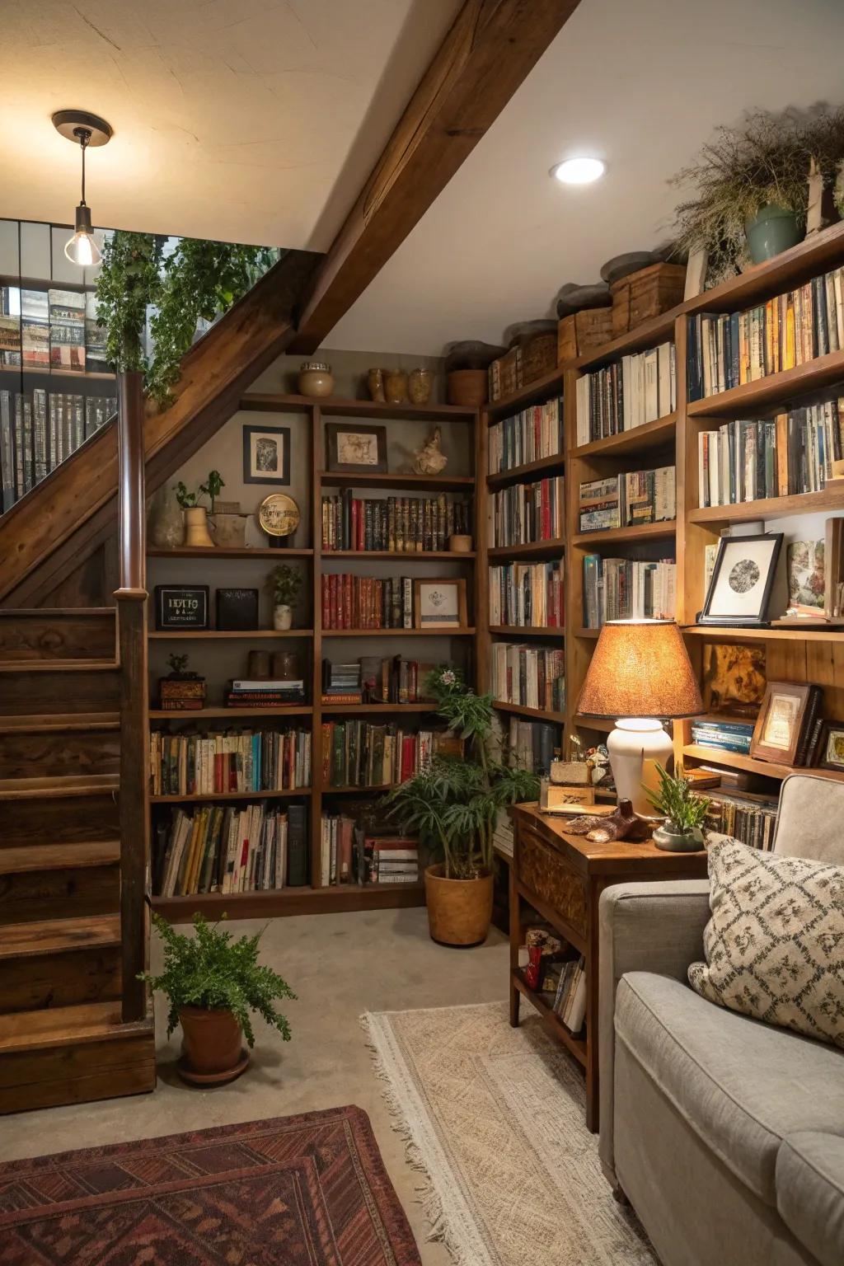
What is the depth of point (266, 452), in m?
4.11
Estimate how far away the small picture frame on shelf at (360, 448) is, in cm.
415.2
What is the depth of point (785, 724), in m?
2.44
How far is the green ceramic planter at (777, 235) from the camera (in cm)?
239.8
